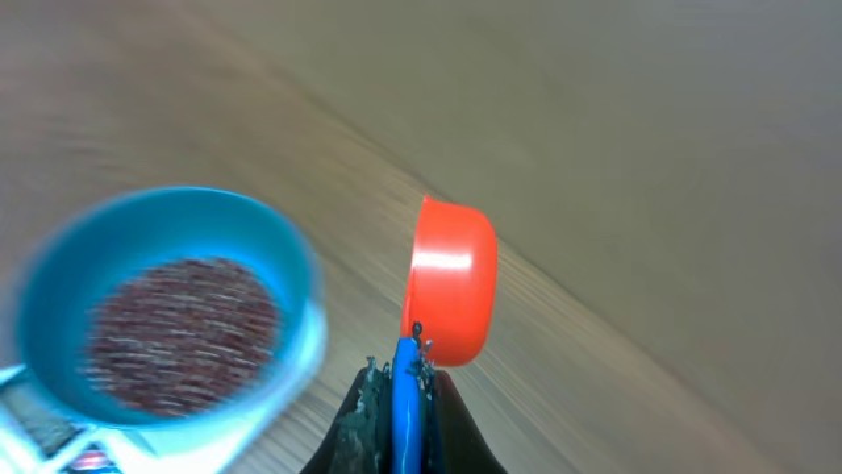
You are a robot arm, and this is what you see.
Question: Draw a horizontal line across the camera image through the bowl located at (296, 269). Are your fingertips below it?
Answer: Yes.

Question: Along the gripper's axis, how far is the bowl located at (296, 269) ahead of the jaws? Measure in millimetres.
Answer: That'd be 206 millimetres.

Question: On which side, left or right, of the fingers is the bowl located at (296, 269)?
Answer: Left, that's it.

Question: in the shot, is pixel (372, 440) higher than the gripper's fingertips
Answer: No.

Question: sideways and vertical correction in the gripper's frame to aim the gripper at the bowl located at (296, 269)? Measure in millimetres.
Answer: It's 91 millimetres to the left and 84 millimetres down.

